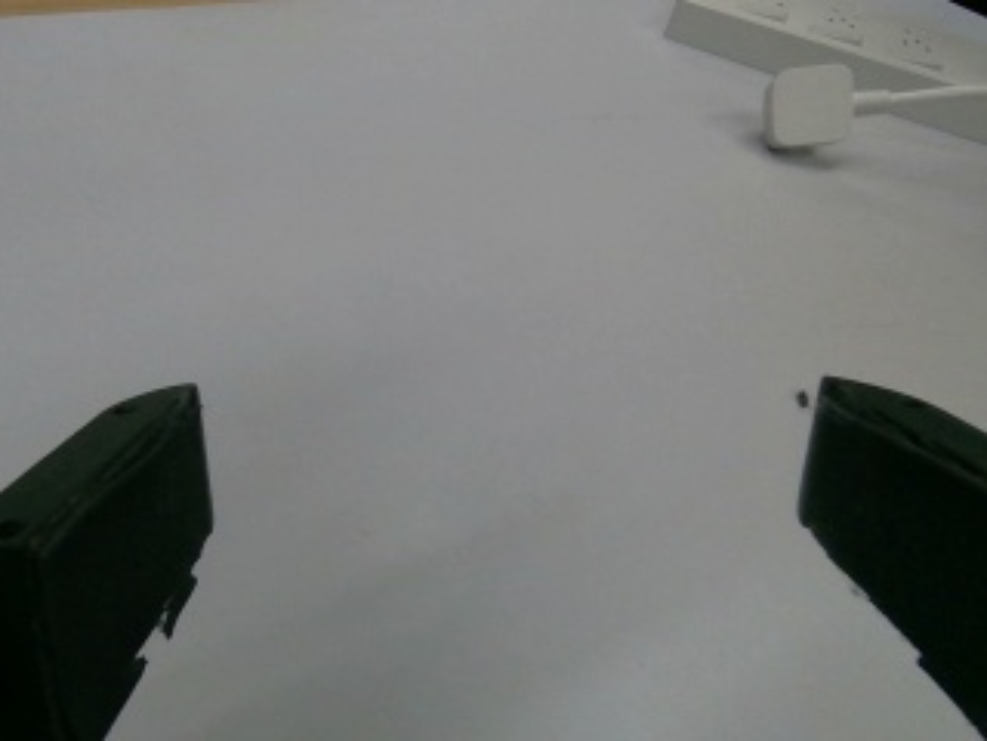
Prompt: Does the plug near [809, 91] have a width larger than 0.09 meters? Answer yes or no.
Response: No

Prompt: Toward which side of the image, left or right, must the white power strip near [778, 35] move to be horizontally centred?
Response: Left

